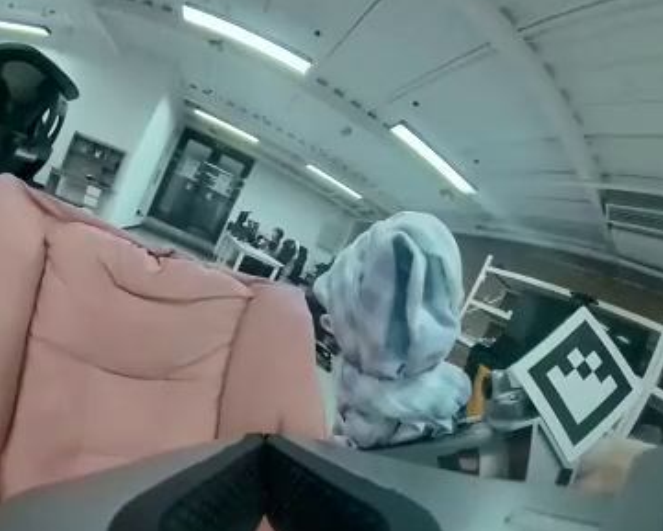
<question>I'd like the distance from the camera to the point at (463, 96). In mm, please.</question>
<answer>about 2436 millimetres</answer>
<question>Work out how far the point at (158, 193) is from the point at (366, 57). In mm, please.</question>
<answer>about 3998 millimetres</answer>
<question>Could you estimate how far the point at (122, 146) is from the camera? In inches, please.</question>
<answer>about 123.7 inches</answer>
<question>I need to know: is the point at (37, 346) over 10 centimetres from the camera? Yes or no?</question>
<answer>yes</answer>
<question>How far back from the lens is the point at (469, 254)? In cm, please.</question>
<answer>about 432.5 centimetres</answer>
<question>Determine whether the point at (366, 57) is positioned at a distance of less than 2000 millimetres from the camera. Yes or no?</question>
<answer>no</answer>
